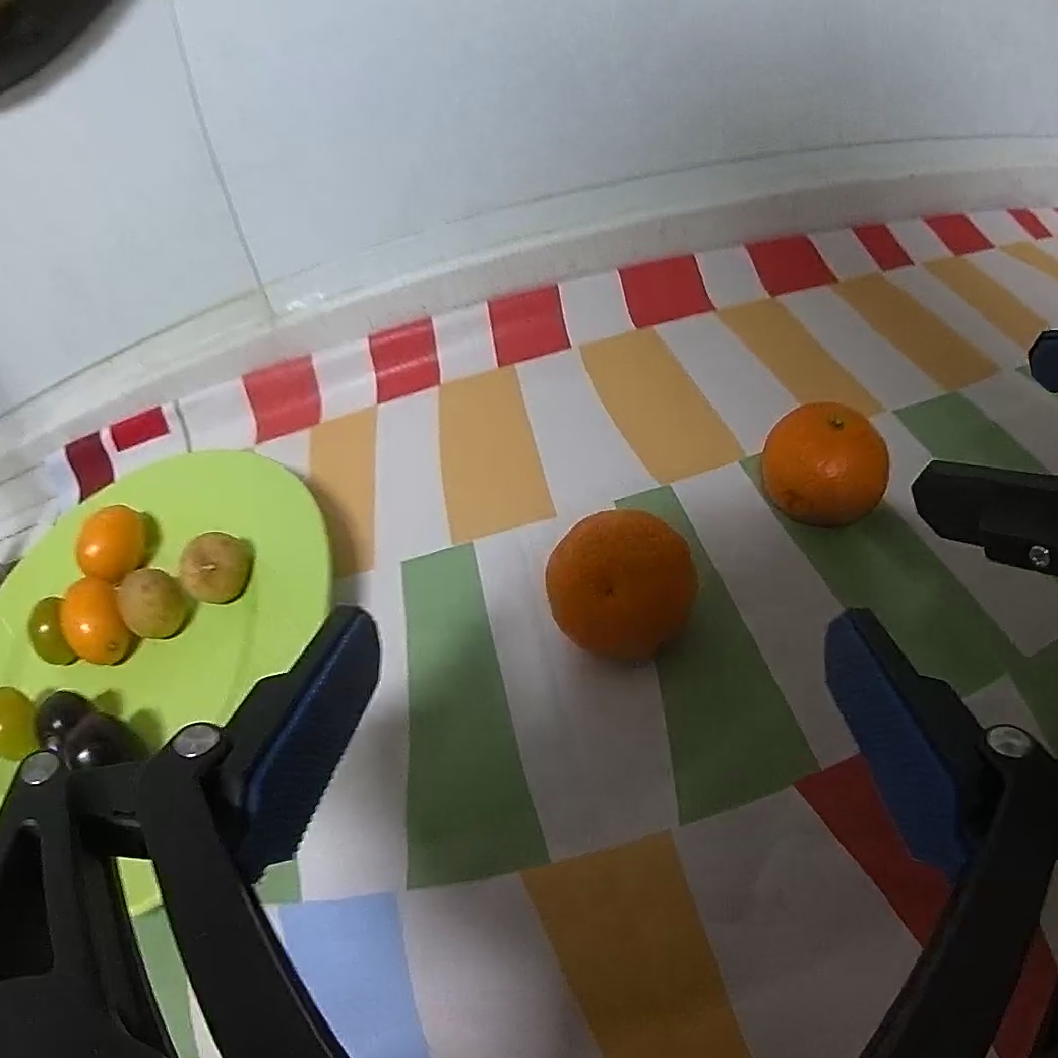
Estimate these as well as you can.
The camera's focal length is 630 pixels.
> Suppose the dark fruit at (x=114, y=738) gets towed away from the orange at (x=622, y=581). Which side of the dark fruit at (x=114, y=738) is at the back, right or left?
Right
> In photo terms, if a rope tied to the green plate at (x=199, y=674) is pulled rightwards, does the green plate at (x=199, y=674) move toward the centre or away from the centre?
Toward the centre
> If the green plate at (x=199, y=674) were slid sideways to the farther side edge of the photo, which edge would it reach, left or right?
Right
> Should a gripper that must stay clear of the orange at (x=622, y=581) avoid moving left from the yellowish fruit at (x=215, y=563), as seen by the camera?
No
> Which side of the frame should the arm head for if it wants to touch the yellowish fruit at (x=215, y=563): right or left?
Left
